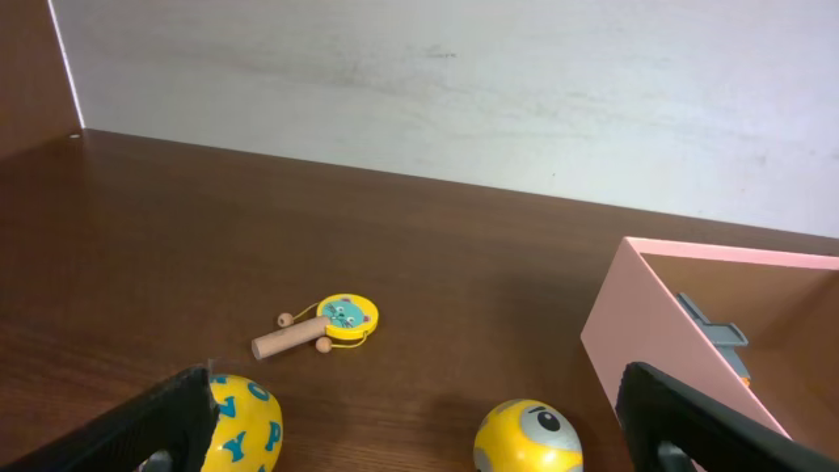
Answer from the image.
**When adding a border on one side to centre the wooden handle, which side is left without a border, left or right?
(A) left
(B) right**
(B)

**If this image were projected onto a see-through screen, is the wooden handle on the left or right for viewers on the projector's side?
(A) right
(B) left**
(B)

**If this photo were flipped upside down, would the yellow one-eyed egg at x=526, y=439 appear above the wooden handle?
(A) no
(B) yes**
(B)

**Scanning the photo bottom row first and moving up, which gets encountered later, the wooden handle or the yellow one-eyed egg at x=526, y=439?
(A) the yellow one-eyed egg
(B) the wooden handle**
(B)

